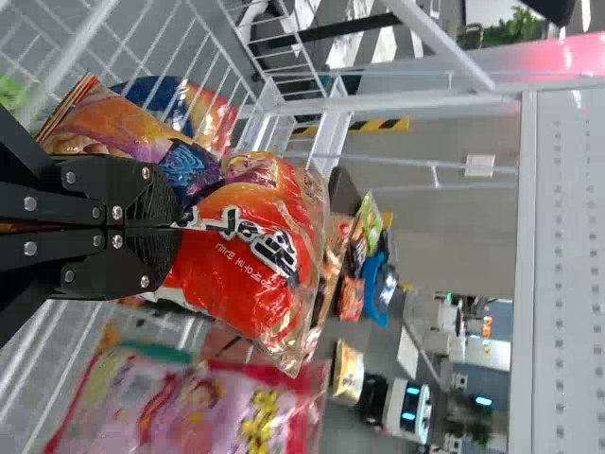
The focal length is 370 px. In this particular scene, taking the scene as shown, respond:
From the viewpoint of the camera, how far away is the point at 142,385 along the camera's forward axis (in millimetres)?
308

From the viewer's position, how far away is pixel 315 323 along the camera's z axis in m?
0.369

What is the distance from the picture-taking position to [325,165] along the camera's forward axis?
1818mm

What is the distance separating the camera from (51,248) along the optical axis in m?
0.101

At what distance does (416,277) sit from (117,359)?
6.629ft

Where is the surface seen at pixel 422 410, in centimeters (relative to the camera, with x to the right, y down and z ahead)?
(127.0, 205.7, 407.6)

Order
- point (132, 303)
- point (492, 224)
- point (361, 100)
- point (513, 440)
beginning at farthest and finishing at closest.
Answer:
point (492, 224)
point (361, 100)
point (132, 303)
point (513, 440)

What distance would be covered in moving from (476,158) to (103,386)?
1806 millimetres

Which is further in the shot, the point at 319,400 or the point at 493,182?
the point at 493,182

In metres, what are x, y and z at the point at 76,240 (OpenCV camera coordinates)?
(-0.069, 0.005, 0.110)

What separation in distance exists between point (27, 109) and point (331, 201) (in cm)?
106.7

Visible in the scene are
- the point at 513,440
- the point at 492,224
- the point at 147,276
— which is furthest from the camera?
the point at 492,224

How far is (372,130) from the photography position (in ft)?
6.986

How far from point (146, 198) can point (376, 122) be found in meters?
2.134

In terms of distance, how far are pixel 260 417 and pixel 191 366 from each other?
77 mm

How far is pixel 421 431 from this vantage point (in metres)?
4.059

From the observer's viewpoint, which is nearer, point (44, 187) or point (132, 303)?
point (44, 187)

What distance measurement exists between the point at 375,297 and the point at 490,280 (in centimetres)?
76.5

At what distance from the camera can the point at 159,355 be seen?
1.114 ft

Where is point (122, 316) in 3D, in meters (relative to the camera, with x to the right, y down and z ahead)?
(-0.185, 0.092, 0.371)

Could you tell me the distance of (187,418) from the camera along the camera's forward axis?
0.295m

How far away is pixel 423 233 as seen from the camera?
1722 mm

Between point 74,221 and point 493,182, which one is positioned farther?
point 493,182
